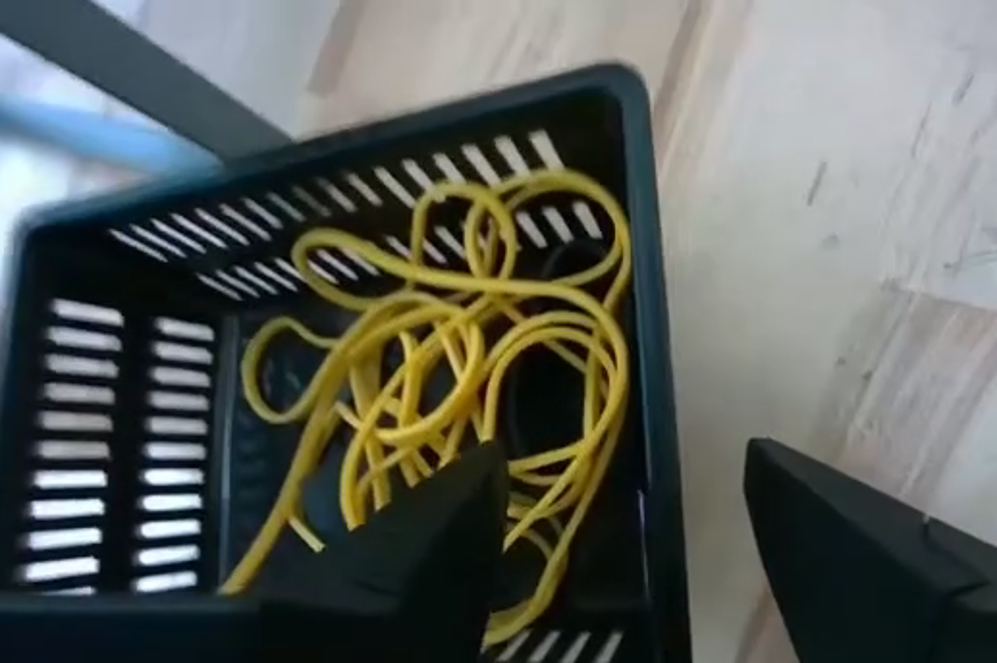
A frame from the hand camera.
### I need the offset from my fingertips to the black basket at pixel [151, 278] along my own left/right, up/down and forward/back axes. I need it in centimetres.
11.6 centimetres left, 2.0 centimetres up and 5.5 centimetres forward.

